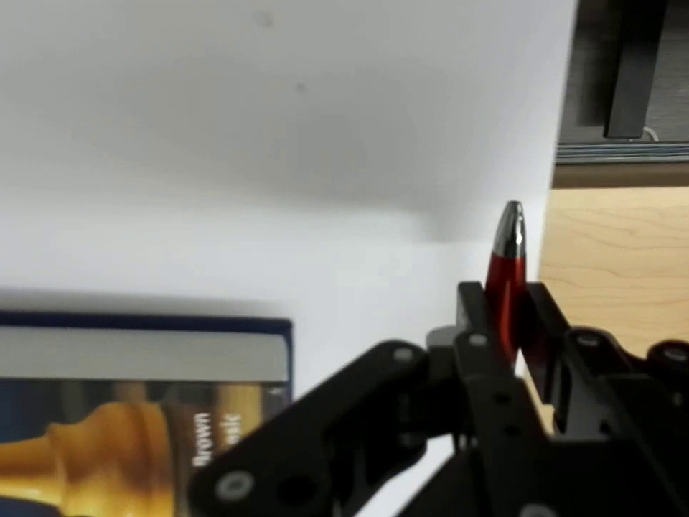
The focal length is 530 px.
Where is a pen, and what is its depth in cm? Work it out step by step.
Location: (507, 276)
Opposite edges: (486, 278), (526, 282)
Apparent span = sqrt((526 - 486)^2 + (282 - 278)^2) = 40 px
Physical span ≈ 1.2 cm
Distance = focal length * physical span / apparent span = 530 * 1.2 / 40 = 15.9 cm
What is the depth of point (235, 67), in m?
0.177
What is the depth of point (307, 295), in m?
0.216
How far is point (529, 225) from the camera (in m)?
0.209
